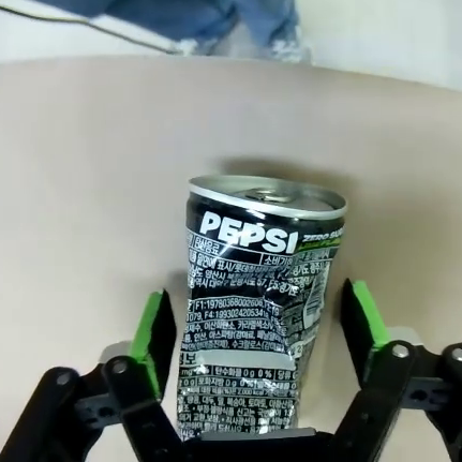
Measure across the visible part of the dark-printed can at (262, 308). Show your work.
Actual size: about 4.1 cm
Edge pixels: (187, 305), (321, 312)
Size in the image = sqrt((321 - 187)^2 + (312 - 305)^2) = 134 px
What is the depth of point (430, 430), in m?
0.15
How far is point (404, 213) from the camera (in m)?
0.14
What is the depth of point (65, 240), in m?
0.17
